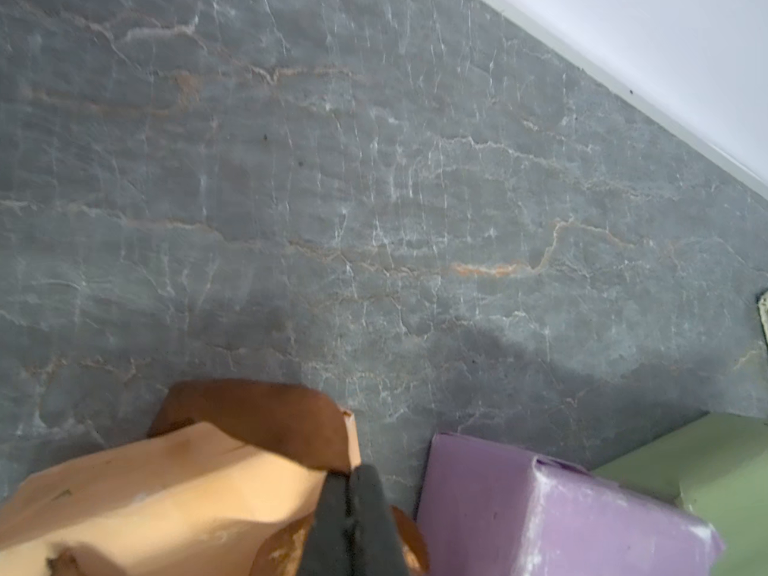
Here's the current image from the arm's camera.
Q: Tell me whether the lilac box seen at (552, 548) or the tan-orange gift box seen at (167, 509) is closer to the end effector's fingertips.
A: It's the tan-orange gift box that's closer.
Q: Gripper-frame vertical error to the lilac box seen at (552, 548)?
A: The up/down move of the end effector in its own frame that lines it up with the lilac box seen at (552, 548) is 87 mm down.
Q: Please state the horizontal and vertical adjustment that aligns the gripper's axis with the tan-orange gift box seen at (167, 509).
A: Move the gripper 50 mm to the left and 22 mm down.
